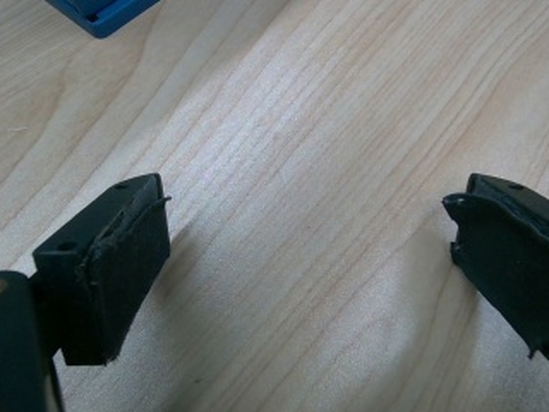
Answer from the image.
does point (506, 103) sit further than 6.4 centimetres away from the lens
Write 1 for yes and 0 for no.
1
Which has the lower depth value, point (400, 383) or point (2, 210)? Tell me briefly.
Closer: point (400, 383)
distance from point (227, 263) to point (482, 363)? Tell me briefly.
~6.9 centimetres
Which has the larger depth value, point (138, 45) or point (313, 330)? Tell me briefly.
Point (138, 45) is the farther one.
Depth of point (227, 263) from the viewer? Tell me briefly.
Point (227, 263) sits about 10.1 centimetres away.
How far back from the lens is point (482, 363)? Tell me briefly.
8.9 centimetres or so.
